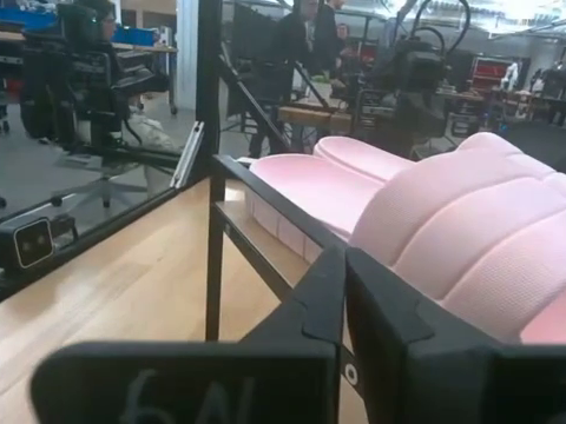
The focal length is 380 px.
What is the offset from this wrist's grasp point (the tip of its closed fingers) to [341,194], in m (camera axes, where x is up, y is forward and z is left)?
(0.028, 0.121, -0.018)

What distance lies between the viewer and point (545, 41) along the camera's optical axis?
3549mm

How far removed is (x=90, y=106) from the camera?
0.823 metres

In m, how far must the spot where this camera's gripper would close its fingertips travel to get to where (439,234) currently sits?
0.050

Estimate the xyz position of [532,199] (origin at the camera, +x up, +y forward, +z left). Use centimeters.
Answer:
(0.5, 14.6, -10.0)

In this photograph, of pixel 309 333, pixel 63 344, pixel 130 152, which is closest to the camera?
pixel 309 333

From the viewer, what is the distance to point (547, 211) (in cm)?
14.0

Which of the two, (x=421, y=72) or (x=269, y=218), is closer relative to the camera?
(x=269, y=218)

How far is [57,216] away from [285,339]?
485 millimetres

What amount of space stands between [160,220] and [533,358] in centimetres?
59.5

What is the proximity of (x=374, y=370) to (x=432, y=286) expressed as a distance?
65 millimetres

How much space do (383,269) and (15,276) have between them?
441 millimetres

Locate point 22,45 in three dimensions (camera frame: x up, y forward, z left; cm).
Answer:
(29.5, 69.9, 45.9)

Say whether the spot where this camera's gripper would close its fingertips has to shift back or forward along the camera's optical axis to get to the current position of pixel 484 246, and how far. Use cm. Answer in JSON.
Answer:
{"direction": "forward", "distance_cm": 2.0}

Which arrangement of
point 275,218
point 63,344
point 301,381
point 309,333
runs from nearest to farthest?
1. point 301,381
2. point 309,333
3. point 275,218
4. point 63,344

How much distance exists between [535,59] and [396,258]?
4.512 metres

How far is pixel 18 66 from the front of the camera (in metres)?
0.709

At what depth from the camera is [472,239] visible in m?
0.131

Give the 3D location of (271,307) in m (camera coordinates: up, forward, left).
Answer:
(-0.103, 0.412, 0.011)

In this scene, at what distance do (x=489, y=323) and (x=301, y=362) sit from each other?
10.8cm

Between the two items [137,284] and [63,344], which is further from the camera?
[137,284]

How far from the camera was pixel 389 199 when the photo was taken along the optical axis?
0.507 feet

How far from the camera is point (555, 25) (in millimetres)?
3499

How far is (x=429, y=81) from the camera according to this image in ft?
1.833

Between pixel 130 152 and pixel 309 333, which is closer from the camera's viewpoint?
pixel 309 333

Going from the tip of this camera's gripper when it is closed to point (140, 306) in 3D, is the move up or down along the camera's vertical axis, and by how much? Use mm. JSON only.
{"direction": "down", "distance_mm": 78}

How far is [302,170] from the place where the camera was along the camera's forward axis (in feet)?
0.856
